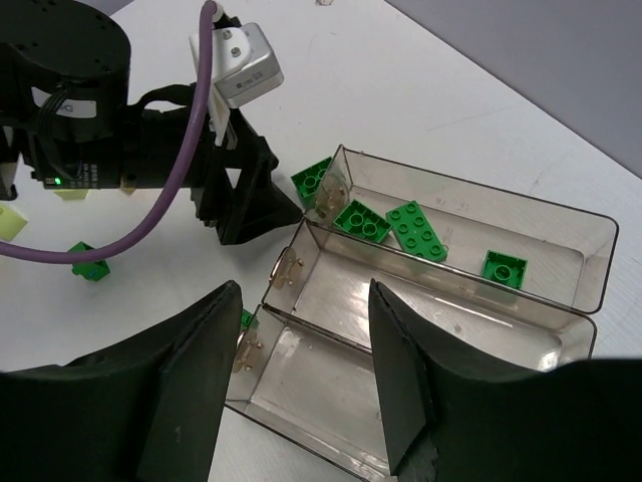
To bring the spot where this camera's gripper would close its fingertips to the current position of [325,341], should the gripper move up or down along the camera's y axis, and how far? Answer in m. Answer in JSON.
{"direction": "down", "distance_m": 0.069}

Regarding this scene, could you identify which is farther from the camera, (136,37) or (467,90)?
(136,37)

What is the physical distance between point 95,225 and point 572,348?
1.652 feet

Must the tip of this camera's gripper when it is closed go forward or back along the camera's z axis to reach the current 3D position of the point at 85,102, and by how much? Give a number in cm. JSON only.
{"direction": "forward", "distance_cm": 6.2}

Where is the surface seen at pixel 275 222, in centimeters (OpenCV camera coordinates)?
(-4.2, -2.3, 36.2)

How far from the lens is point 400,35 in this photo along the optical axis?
48.2 cm

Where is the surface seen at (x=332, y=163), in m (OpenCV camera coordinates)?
(0.010, -0.074, 0.349)

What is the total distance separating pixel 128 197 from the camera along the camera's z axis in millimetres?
473

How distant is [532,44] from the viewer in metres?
0.37

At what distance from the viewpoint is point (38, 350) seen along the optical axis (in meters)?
0.41

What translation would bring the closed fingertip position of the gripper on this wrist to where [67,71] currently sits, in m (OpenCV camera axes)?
(-0.122, -0.105, 0.047)

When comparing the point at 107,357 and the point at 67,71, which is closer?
the point at 107,357

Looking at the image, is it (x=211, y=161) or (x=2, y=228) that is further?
(x=2, y=228)

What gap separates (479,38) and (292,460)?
0.45 meters

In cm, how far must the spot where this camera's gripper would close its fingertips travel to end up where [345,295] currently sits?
22.1

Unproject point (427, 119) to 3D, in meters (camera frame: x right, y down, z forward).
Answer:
(0.115, -0.137, 0.424)

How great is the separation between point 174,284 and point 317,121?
0.24m

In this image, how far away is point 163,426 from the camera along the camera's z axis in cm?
7.6

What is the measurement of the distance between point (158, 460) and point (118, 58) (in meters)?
0.21

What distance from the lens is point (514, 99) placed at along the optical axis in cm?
41.0

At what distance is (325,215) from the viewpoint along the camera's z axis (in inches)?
14.09

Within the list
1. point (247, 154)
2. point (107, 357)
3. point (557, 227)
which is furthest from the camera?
point (557, 227)

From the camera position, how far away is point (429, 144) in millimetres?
412

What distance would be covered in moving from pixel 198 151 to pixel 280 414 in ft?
0.74

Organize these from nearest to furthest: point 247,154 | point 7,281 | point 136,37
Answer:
point 247,154 < point 7,281 < point 136,37

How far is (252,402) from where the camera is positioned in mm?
345

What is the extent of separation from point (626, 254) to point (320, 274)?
0.867 feet
